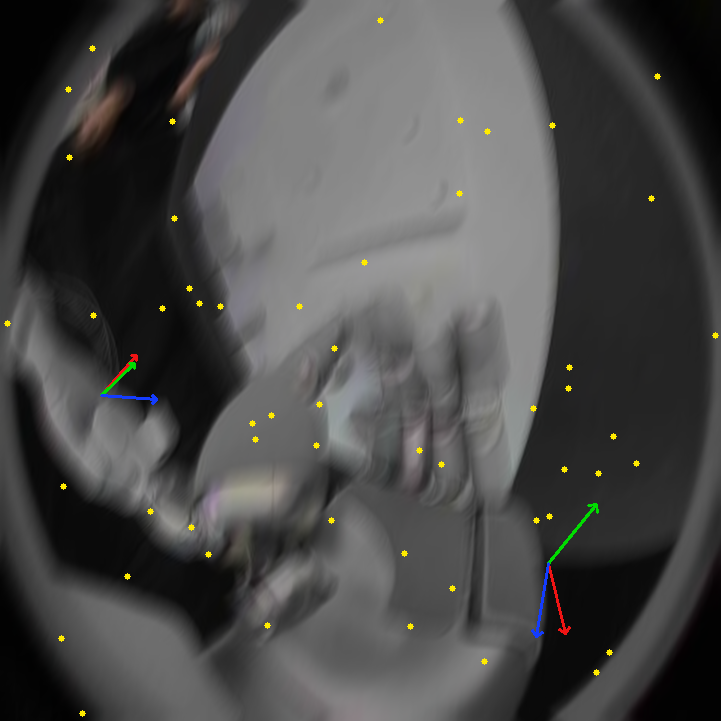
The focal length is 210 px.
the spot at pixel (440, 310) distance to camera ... 11.7 centimetres
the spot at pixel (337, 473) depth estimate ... 35.1 centimetres
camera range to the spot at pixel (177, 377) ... 68.7 centimetres
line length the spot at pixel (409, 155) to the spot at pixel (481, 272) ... 6.7 centimetres
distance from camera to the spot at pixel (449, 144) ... 7.5 centimetres
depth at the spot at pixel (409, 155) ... 8.7 centimetres
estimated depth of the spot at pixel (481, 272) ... 10.4 centimetres
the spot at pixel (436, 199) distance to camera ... 9.2 centimetres
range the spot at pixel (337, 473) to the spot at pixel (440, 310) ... 31.4 centimetres
